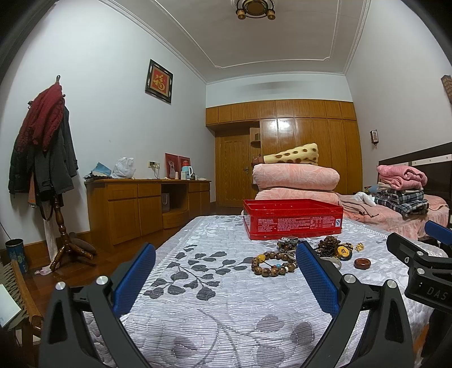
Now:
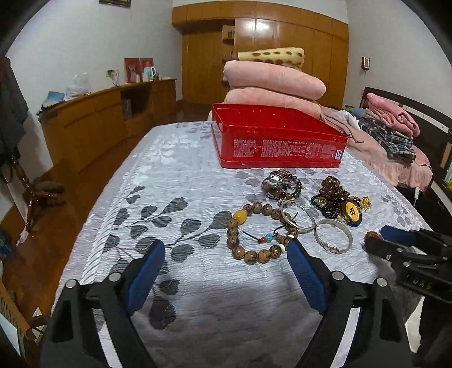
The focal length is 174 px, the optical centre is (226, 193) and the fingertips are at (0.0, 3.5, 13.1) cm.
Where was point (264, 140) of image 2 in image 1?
[278, 218]
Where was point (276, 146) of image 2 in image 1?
[287, 222]
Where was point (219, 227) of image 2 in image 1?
[246, 263]
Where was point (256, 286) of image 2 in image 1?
[269, 285]
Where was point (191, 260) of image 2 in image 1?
[228, 274]
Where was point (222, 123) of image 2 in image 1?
[249, 208]
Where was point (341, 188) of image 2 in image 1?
[334, 240]
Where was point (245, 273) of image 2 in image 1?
[262, 280]
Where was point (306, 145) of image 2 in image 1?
[310, 219]
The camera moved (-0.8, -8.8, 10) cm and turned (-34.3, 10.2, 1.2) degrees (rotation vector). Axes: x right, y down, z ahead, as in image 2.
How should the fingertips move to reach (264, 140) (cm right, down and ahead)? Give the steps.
Same point in image 1: (278, 218)
Lens distortion: too large to triangulate
Estimated depth ≈ 24.3 cm
Right of the camera ≈ 5.6 cm
Down from the camera ≈ -7.7 cm
Offset = (right, down, depth) − fingertips = (5.6, -7.7, 24.3) − (0.0, 3.5, 13.1) = (5.6, -11.2, 11.2) cm
Between the fingers? no
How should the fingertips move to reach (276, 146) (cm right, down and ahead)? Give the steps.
Same point in image 1: (287, 222)
Lens distortion: too large to triangulate
Estimated depth ≈ 25.1 cm
Right of the camera ≈ 7.7 cm
Down from the camera ≈ -7.1 cm
Offset = (right, down, depth) − fingertips = (7.7, -7.1, 25.1) − (0.0, 3.5, 13.1) = (7.7, -10.6, 12.0) cm
Between the fingers? no
